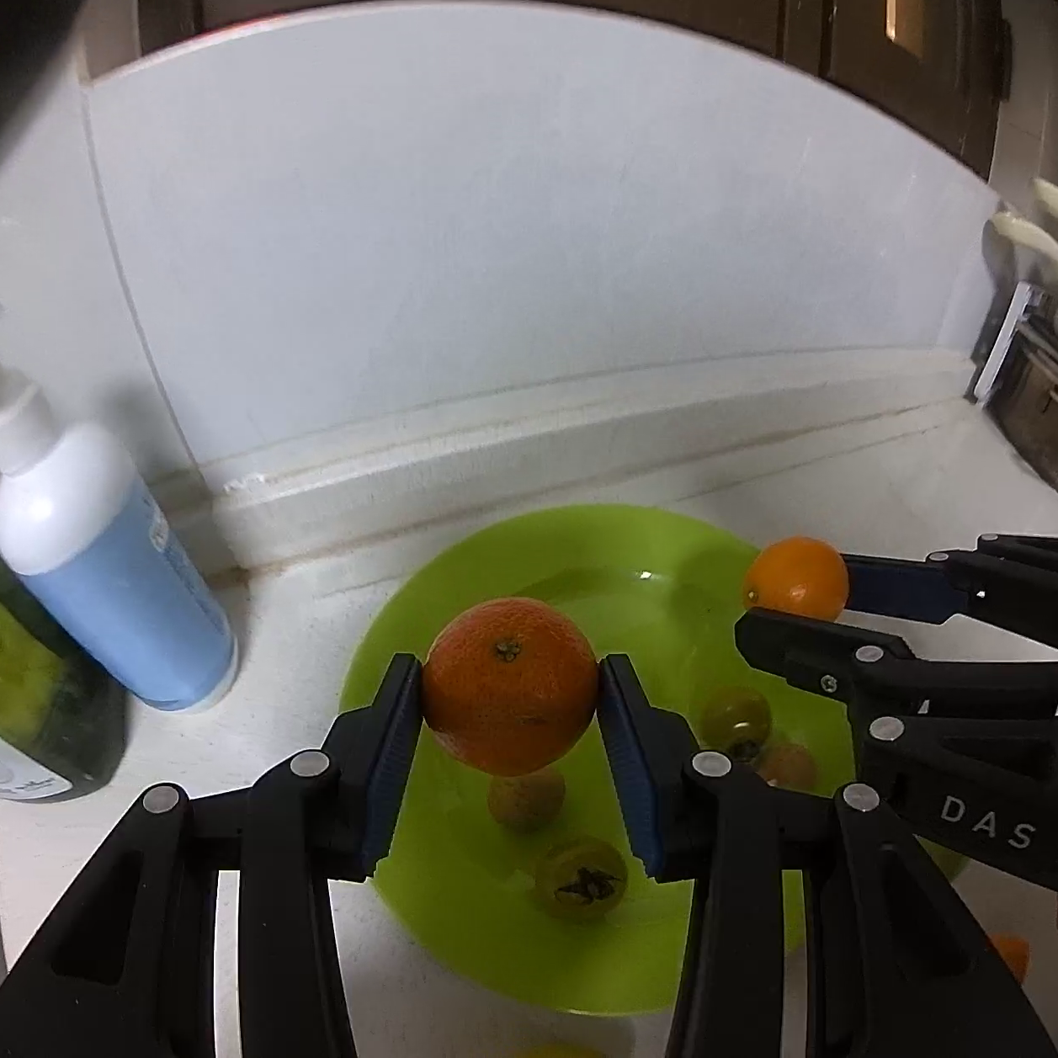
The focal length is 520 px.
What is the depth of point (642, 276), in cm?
22.5
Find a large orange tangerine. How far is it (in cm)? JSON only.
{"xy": [512, 684], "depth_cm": 9.7}
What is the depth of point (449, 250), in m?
0.188
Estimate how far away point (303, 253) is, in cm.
16.7
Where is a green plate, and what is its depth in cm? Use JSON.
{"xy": [432, 916], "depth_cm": 13.2}
